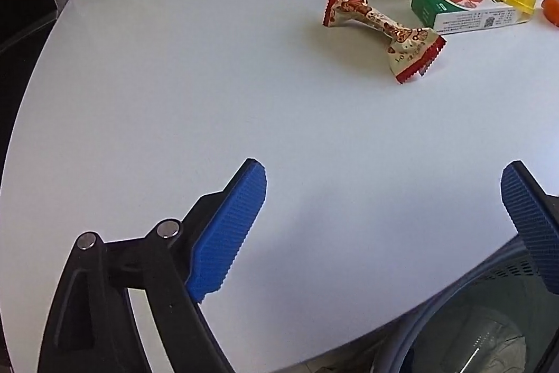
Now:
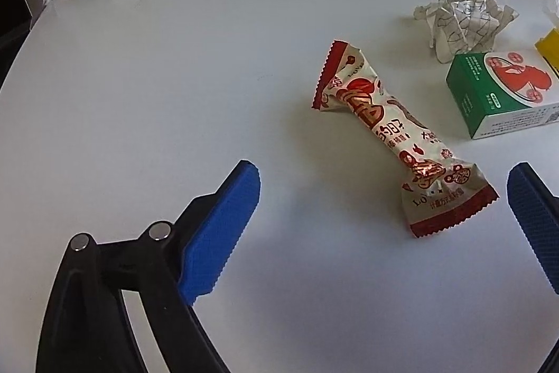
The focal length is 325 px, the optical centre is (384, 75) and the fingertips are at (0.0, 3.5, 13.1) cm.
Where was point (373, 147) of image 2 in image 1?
[366, 41]
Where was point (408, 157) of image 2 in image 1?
[388, 26]
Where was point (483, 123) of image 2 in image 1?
[436, 21]
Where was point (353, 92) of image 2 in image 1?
[351, 2]
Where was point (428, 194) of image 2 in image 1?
[404, 49]
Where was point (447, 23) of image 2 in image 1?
out of view
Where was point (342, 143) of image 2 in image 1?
[346, 41]
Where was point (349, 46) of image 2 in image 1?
out of view
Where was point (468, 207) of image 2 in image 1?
[429, 54]
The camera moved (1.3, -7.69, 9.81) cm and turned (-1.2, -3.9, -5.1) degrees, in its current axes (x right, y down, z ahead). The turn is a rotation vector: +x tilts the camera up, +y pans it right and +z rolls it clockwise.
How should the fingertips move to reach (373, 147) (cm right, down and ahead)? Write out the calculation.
Match in image 1: (366, 41)
Lens distortion: small
Without the rotation = (366, 41) rotated by (1.2, 3.9, 5.1) degrees = (391, 34)
Disparity in y = 34 - 147 = -113 px
Pixels from centre = 34 - 75 = -41 px
Depth = (focal length · move down - pixels from centre · move ahead) / disparity = (325 · (-7.69) - (-41) · 9.81) / (-113) = (-2499.25 - (-402.21)) / (-113) = -2097.04 / (-113) = 18.6 cm
Right of the camera = (x - centre x) · depth / focal length = (373 - 384) · 18.6 / 325 = -0.6 cm
Down from the camera = (y - centre y) · depth / focal length = (147 - 75) · 18.6 / 325 = 4.1 cm
From the fingertips = (right, down, depth) - fingertips = (-0.6, 4.1, 18.6) - (0.0, 3.5, 13.1) = (-0.6, 0.6, 5.5) cm
If I closed now, would that point be between the fingertips? no
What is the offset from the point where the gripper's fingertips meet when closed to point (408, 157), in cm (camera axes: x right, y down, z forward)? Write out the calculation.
Match in image 1: (388, 26)
Lens distortion: small
Without the rotation = (388, 26) rotated by (1.2, 3.9, 5.1) degrees = (415, 20)
Disparity in y = 20 - 157 = -137 px
Pixels from centre = 20 - 75 = -55 px
Depth = (focal length · move down - pixels from centre · move ahead) / disparity = (325 · (-7.69) - (-55) · 9.81) / (-137) = (-2499.25 - (-539.55)) / (-137) = -1959.7 / (-137) = 14.3 cm
Right of the camera = (x - centre x) · depth / focal length = (408 - 384) · 14.3 / 325 = 1.1 cm
Down from the camera = (y - centre y) · depth / focal length = (157 - 75) · 14.3 / 325 = 3.6 cm
From the fingertips = (right, down, depth) - fingertips = (1.1, 3.6, 14.3) - (0.0, 3.5, 13.1) = (1.1, 0.1, 1.2) cm
If I closed now, would that point be between the fingertips? maybe
